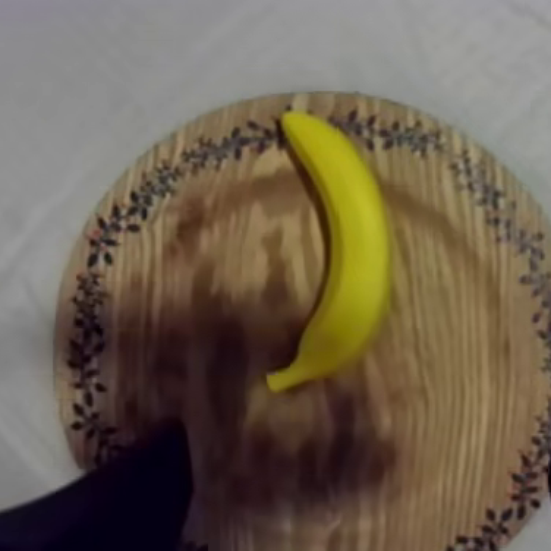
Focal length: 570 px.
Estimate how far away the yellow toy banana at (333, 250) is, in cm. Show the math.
True size ≈ 13.9 cm
Opposite edges: (326, 375), (340, 132)
Apparent size = √((340 − 326)² + (375 − 132)²) = 243 px
Depth = focal length × true size / apparent size = 570 × 13.9 / 243 = 32.6 cm
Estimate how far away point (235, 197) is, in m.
0.33
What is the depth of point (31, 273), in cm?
32.5
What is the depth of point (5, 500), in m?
0.32
